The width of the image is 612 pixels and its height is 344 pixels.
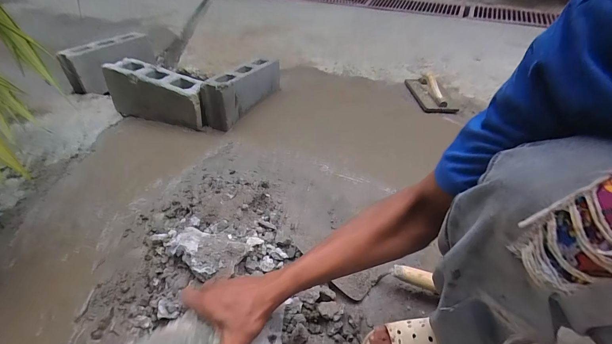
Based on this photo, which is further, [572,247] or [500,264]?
[500,264]

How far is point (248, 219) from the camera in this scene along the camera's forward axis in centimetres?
66.4

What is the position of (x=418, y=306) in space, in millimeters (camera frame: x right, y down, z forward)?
(226, 270, 554)

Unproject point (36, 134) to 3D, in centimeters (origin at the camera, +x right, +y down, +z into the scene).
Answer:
(-98.8, -13.7, 101.0)

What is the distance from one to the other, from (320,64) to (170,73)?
75.3 centimetres

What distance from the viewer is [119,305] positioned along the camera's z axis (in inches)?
21.35

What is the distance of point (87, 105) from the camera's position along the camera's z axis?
120.0cm

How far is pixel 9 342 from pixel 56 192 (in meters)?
0.43

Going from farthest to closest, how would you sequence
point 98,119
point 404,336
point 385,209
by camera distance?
point 98,119 > point 404,336 > point 385,209

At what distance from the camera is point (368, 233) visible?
1.147 feet

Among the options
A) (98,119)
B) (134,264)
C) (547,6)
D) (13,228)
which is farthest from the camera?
(547,6)

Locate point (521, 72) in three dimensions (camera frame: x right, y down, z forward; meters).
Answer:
(0.157, -0.073, 0.201)

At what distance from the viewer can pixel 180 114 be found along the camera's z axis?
3.412 feet

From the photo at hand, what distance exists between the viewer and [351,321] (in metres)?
0.53

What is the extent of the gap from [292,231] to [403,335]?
1.058 ft

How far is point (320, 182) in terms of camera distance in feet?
2.68

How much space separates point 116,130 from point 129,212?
500 millimetres

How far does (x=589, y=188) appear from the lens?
0.477 feet

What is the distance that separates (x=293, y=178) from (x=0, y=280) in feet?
2.26

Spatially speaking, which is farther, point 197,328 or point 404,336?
point 404,336

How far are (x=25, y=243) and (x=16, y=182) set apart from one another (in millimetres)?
262

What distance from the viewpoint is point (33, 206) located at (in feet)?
2.40

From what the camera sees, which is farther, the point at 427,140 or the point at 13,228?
the point at 427,140
